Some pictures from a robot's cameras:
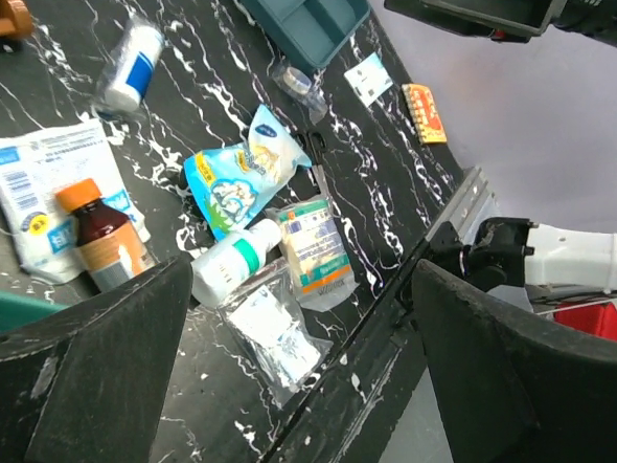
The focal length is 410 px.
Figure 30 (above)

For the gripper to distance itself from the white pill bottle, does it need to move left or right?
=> right
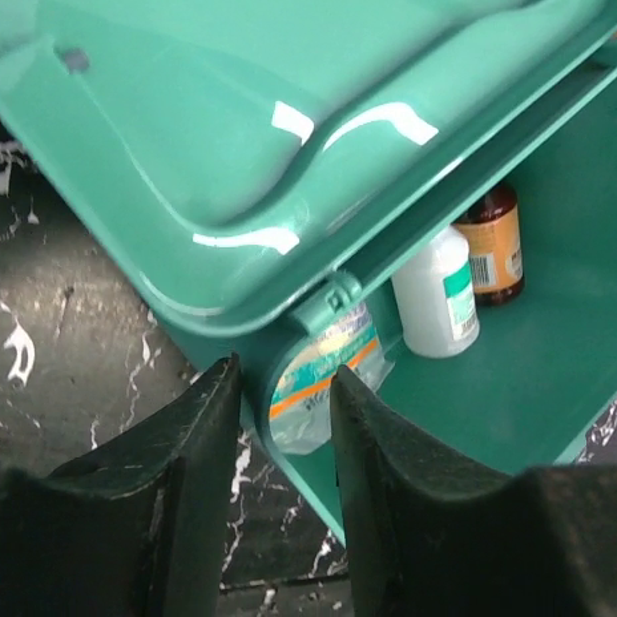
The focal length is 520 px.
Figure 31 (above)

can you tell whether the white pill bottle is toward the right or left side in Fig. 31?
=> right
